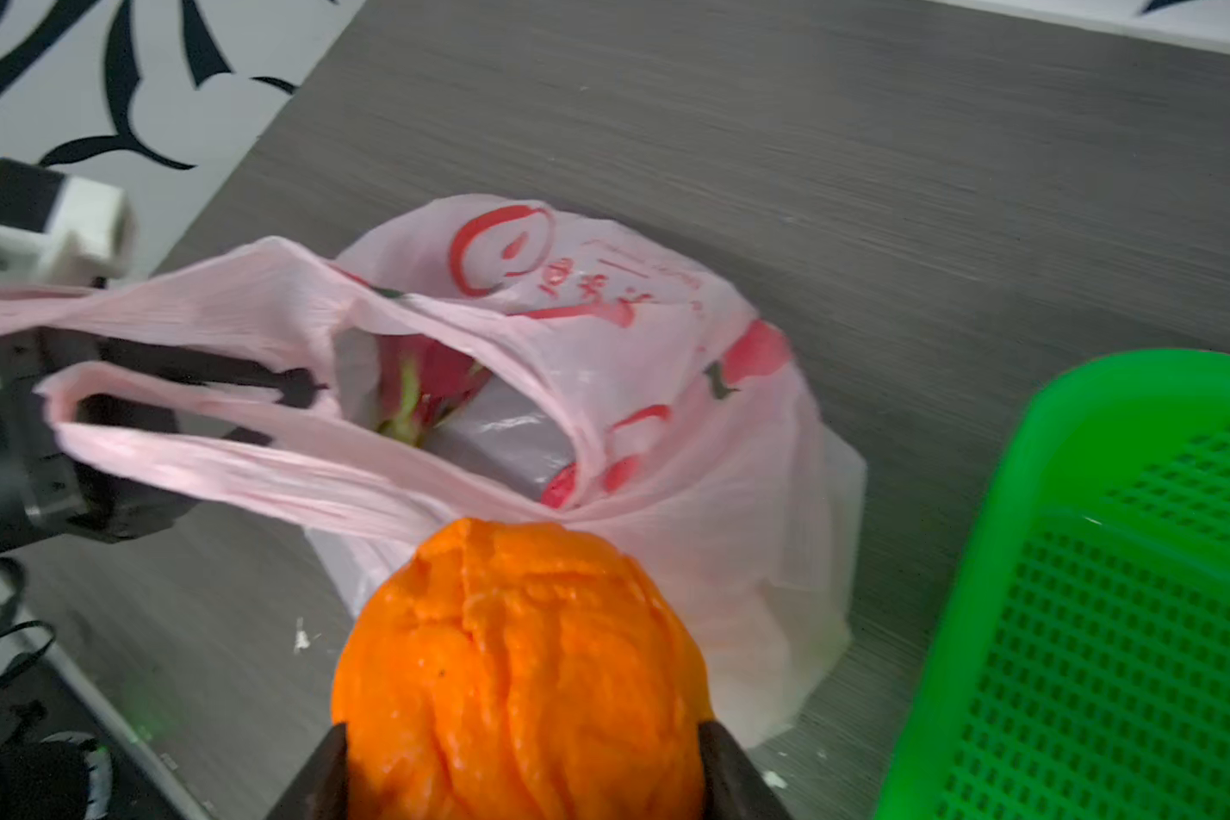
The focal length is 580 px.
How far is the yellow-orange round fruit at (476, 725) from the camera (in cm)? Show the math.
Physical size ~ 5.1 cm
Opposite edges: (347, 725), (697, 725)
Size in pixels = 697 - 347 = 350 px
Distance from the camera = focal length * physical size / size in pixels = 580 * 5.1 / 350 = 8.5 cm
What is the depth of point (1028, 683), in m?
0.276
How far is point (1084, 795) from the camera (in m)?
0.260
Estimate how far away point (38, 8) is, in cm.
43.5
